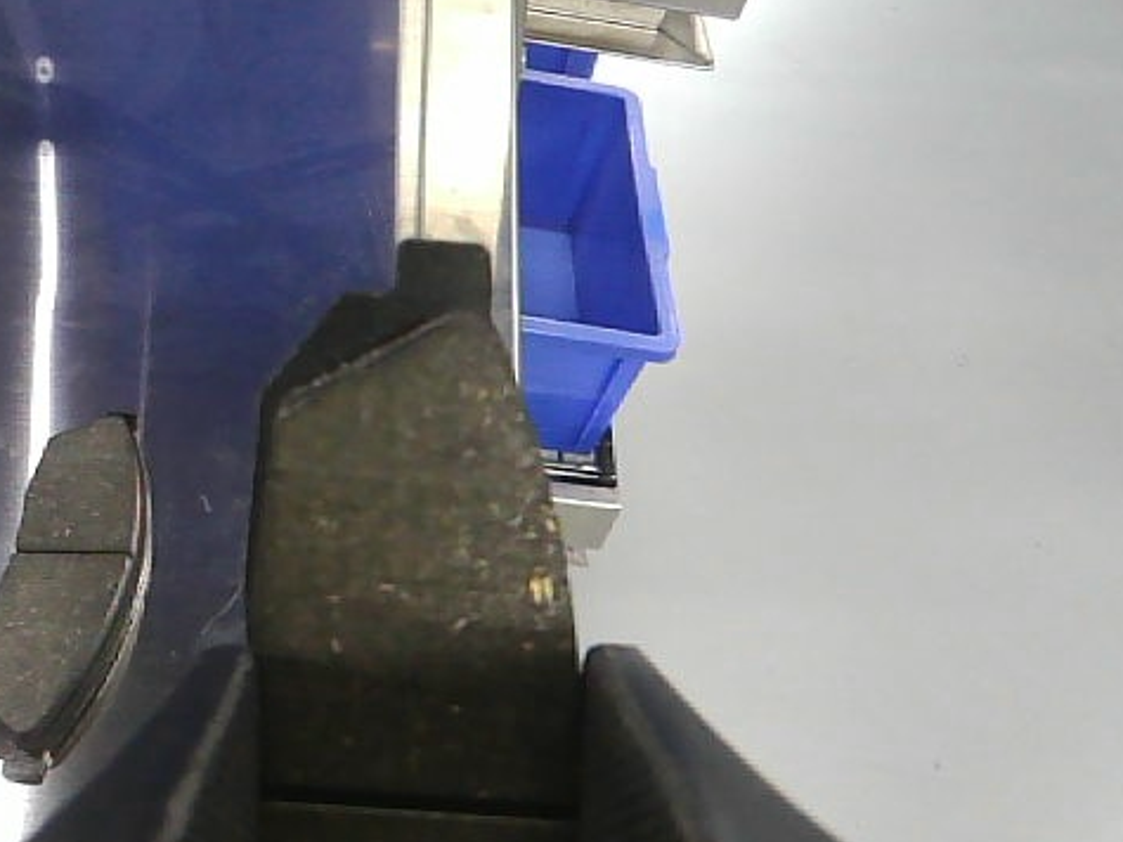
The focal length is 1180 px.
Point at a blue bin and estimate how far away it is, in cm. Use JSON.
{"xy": [596, 285], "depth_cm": 123.1}
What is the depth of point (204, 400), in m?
0.374
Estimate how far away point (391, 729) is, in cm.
11.7
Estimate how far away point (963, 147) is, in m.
1.686
